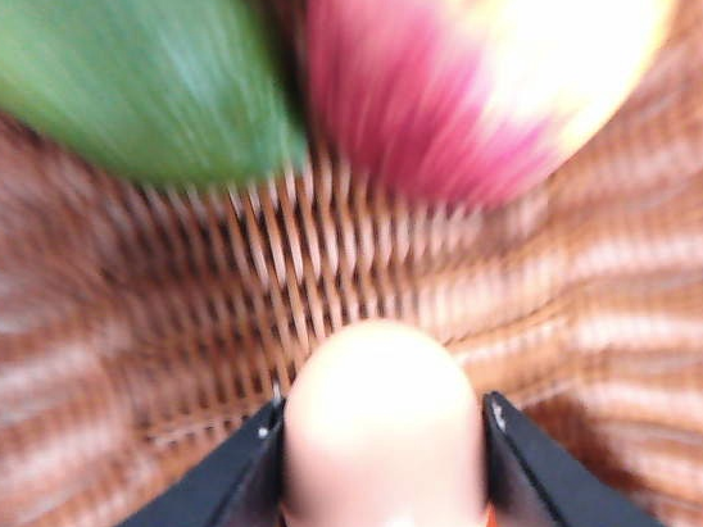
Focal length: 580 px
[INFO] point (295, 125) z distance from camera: 15.4 cm
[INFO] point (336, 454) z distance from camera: 10.3 cm
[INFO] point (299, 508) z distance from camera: 10.8 cm
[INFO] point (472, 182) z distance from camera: 13.0 cm
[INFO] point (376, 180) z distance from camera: 14.1 cm
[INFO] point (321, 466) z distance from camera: 10.4 cm
